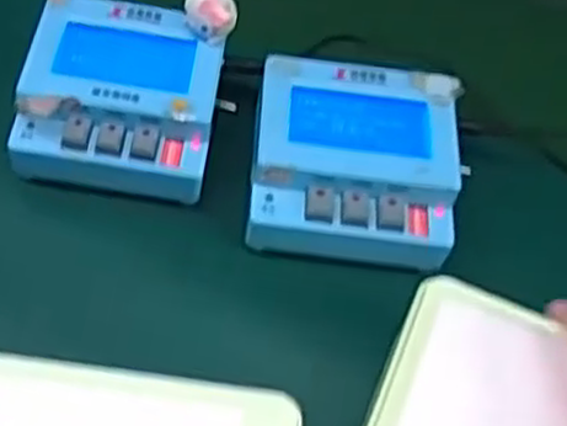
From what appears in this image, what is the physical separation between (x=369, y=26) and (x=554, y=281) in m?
0.20

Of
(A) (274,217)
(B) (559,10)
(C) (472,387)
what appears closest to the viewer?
(C) (472,387)

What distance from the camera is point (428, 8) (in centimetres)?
63.6

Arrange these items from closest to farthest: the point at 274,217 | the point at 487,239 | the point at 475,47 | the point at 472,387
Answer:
the point at 472,387 → the point at 274,217 → the point at 487,239 → the point at 475,47

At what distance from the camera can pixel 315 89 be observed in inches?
19.04

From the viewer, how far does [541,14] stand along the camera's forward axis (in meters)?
0.67

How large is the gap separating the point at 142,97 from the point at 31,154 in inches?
2.53

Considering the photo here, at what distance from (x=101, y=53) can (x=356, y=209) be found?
158mm

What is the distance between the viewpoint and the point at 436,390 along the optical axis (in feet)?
1.26

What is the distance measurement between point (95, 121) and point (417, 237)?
173mm

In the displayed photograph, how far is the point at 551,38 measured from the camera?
0.63 m

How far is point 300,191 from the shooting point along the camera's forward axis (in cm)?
45.7

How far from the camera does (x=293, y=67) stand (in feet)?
1.60

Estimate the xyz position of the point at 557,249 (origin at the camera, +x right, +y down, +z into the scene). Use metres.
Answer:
(0.154, 0.021, 0.535)

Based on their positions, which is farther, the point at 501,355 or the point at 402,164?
the point at 402,164

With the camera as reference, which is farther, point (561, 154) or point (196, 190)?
point (561, 154)

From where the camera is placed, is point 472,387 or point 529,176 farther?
point 529,176

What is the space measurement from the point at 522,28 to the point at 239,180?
0.26m

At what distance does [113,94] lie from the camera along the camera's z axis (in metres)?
0.46

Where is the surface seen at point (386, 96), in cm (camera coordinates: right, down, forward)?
(5.4, -6.1, 48.8)

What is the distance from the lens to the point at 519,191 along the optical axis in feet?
1.78

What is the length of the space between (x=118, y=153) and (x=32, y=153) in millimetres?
45

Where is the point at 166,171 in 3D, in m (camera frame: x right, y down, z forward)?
(-0.060, -0.021, 0.464)
